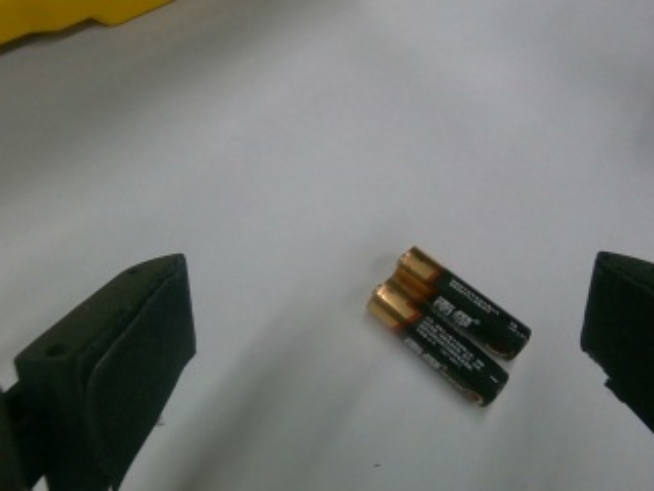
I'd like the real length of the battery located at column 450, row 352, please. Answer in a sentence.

The actual length of the battery located at column 450, row 352 is close to 0.050 meters.

